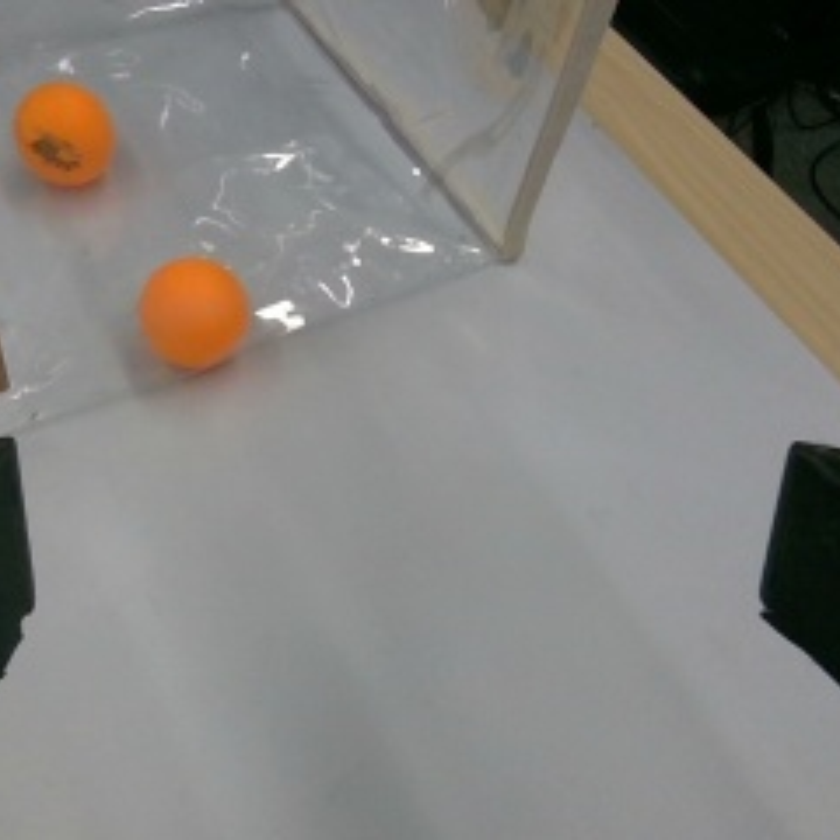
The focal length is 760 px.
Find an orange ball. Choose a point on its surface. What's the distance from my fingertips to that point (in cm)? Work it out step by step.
Where the fingertips would meet: at (391, 463), depth ≈ 11.2 cm
Orange ball: at (61, 117), depth ≈ 30.8 cm
Forward = object depth - fingertip depth = 30.8 - 11.2 = 19.6 cm
Right of the fingertips ≈ -11.8 cm
Down from the fingertips ≈ -12.9 cm
Distance = √(forward² + right² + down²) = √(19.6² + (-11.8)² + (-12.9)²) = 26.3 cm
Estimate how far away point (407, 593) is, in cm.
25.8
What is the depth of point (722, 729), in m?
0.248
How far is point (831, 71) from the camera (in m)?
1.569
